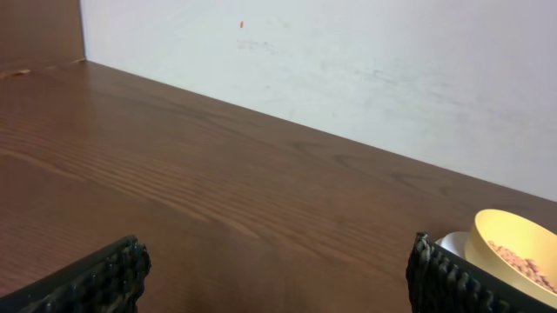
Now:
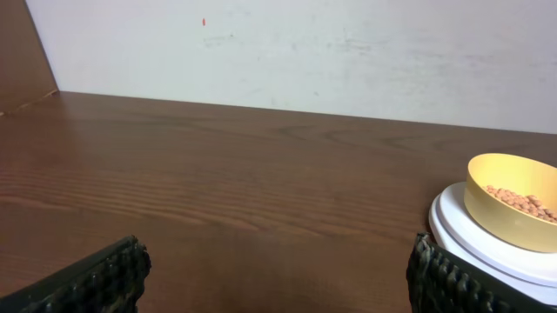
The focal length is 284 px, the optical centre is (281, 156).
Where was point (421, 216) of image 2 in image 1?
hidden
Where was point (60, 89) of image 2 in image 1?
[88, 58]
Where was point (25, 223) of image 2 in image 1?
[33, 183]
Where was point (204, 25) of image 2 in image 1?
[241, 27]
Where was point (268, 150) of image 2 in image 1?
[279, 161]
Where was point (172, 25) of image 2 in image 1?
[211, 21]
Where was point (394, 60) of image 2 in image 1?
[417, 99]
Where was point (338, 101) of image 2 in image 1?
[354, 126]
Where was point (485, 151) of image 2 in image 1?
[491, 206]
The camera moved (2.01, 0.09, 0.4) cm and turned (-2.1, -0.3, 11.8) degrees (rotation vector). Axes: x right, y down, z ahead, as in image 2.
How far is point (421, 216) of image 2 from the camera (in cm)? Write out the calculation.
Same point in image 1: hidden, so can't triangulate
Depth ≈ 35.6 cm
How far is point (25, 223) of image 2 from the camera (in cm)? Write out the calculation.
Same point in image 1: (33, 183)
Lens distortion: small
Without the rotation = (33, 183) rotated by (2.1, 0.3, -11.8) degrees = (47, 222)
Parallax in x = 47 − 25 = 22 px
Pixels from centre = 47 − 281 = -234 px
Depth = (focal length × move right − pixels from centre × move ahead) / parallax = (284 × 2.01 − (-234) × 0.4) / 22 = (570.84 − (-93.6)) / 22 = 664.44 / 22 = 30.2 cm
